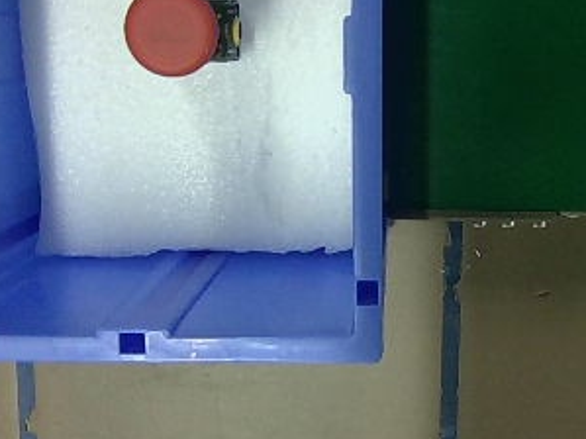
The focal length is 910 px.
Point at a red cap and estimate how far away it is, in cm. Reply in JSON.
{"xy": [169, 26], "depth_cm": 37.3}
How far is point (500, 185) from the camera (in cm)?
42.3
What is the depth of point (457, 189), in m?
0.423
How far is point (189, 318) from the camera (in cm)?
38.8
